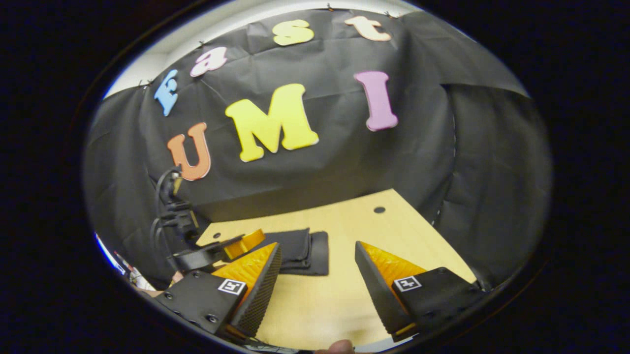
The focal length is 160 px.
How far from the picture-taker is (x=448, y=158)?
0.702 metres

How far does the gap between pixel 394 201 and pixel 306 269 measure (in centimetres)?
53.3

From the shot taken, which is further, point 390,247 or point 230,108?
point 230,108

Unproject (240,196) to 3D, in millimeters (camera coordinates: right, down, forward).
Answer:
(-392, 89, 757)

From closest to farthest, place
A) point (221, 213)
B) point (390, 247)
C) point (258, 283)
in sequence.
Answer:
point (258, 283) < point (390, 247) < point (221, 213)

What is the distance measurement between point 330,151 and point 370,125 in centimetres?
22.9

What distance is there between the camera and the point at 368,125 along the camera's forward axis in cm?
64.8

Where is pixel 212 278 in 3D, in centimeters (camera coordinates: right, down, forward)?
(-6.6, 7.0, 6.6)

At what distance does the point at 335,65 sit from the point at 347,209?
0.799 meters

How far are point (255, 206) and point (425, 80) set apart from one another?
49.14 inches

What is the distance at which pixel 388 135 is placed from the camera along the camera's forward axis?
2.217 feet

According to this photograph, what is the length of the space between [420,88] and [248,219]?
1.277m

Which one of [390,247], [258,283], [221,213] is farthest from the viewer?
[221,213]

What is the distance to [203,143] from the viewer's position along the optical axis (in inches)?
25.09

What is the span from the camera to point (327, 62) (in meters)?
0.553

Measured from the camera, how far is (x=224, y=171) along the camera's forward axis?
0.707m

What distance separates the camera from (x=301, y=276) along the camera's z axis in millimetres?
429

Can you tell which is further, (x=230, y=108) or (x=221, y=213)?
(x=221, y=213)

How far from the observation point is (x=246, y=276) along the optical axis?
8.6cm

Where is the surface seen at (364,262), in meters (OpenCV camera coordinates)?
(0.040, 0.078, 0.114)

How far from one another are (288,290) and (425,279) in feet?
1.541

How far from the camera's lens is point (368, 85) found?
1.905 ft
